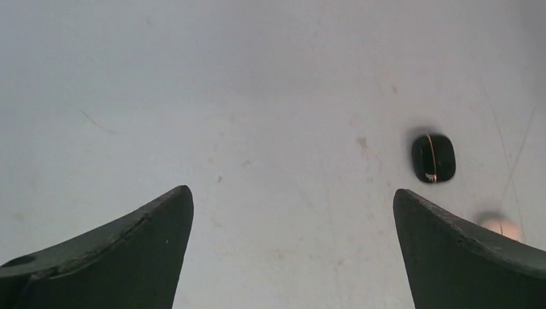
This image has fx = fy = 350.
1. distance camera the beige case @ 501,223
Roughly 13.9 inches.
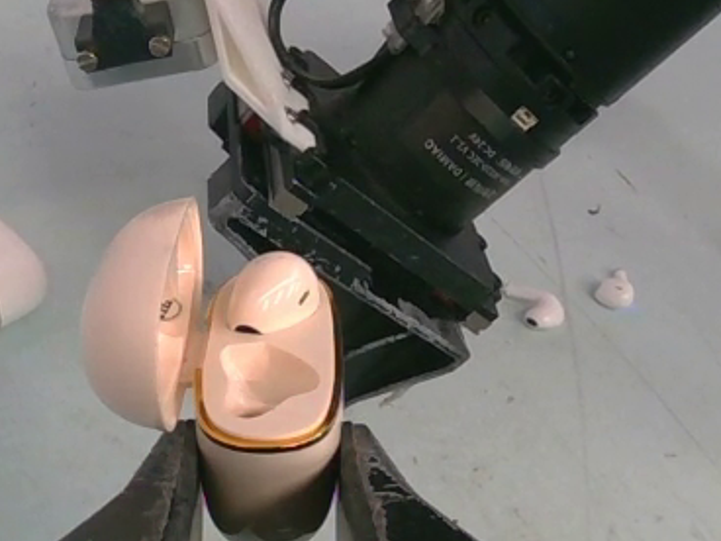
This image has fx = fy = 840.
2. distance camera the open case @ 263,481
Roughly 4.7 inches.
